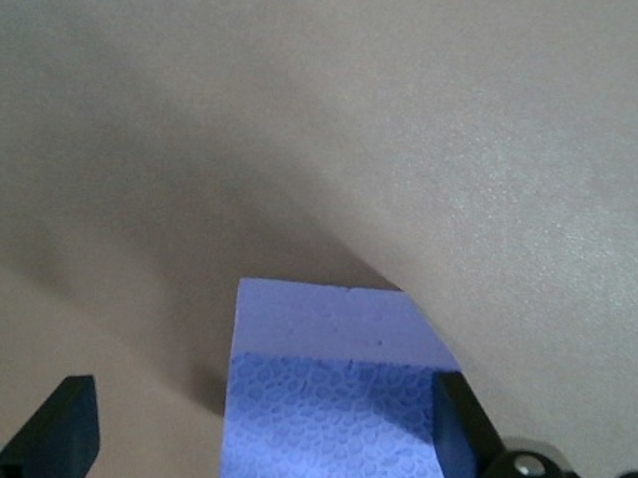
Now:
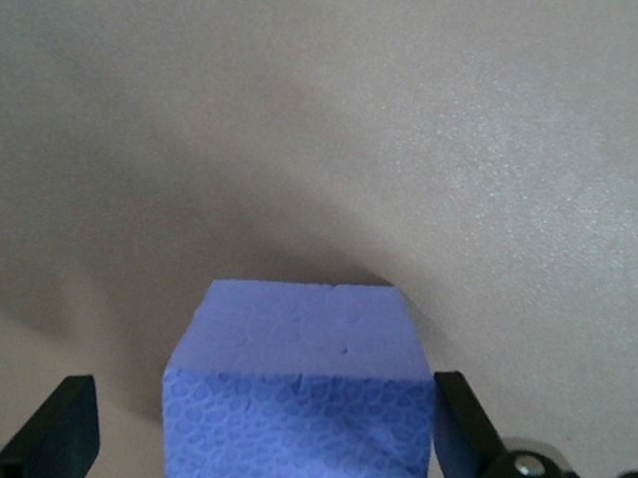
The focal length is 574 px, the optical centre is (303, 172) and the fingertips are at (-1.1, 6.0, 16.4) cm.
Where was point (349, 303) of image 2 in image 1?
[368, 303]
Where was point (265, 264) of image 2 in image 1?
[284, 263]
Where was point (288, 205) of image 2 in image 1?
[308, 212]
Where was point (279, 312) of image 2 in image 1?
[311, 308]
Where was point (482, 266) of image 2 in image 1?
[477, 280]
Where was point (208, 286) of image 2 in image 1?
[238, 282]
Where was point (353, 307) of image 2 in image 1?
[373, 307]
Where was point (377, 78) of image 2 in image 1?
[396, 107]
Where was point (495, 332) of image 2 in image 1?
[486, 340]
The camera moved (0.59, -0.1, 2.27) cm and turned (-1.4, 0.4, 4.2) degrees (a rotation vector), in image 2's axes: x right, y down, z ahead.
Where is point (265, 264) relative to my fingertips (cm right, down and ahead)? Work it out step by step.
Same point in image 1: (284, 263)
Lens distortion: small
Corrected for the turn = (284, 263) rotated by (1.4, -0.4, -4.2) degrees = (286, 250)
Shift in x = 286 - 265 = 21 px
Pixels from centre = 286 - 303 = -17 px
Depth = (focal length * move right - pixels from centre * move ahead) / shift = (574 * 0.59 - (-17) * 2.27) / 21 = (338.66 - (-38.59)) / 21 = 377.25 / 21 = 18.0 cm
Right of the camera = (x - centre x) * depth / focal length = (265 - 303) * 18.0 / 574 = -1.2 cm
Down from the camera = (y - centre y) * depth / focal length = (264 - 172) * 18.0 / 574 = 2.9 cm
From the fingertips = (right, down, depth) - fingertips = (-1.2, 2.9, 18.0) - (-1.1, 6.0, 16.4) = (-0.1, -3.1, 1.6) cm
Is that point where the fingertips would close? no
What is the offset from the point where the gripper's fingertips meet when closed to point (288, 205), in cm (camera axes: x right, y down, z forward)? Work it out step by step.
Same point in image 1: (308, 212)
Lens distortion: small
Corrected for the turn = (308, 212) rotated by (1.4, -0.4, -4.2) degrees = (306, 198)
Shift in x = 306 - 288 = 18 px
Pixels from centre = 306 - 303 = 3 px
Depth = (focal length * move right - pixels from centre * move ahead) / shift = (574 * 0.59 - 3 * 2.27) / 18 = (338.66 - 6.81) / 18 = 331.85 / 18 = 18.4 cm
Right of the camera = (x - centre x) * depth / focal length = (288 - 303) * 18.4 / 574 = -0.5 cm
Down from the camera = (y - centre y) * depth / focal length = (205 - 172) * 18.4 / 574 = 1.1 cm
From the fingertips = (right, down, depth) - fingertips = (-0.5, 1.1, 18.4) - (-1.1, 6.0, 16.4) = (0.6, -4.9, 2.0) cm
Is that point where the fingertips would close? no
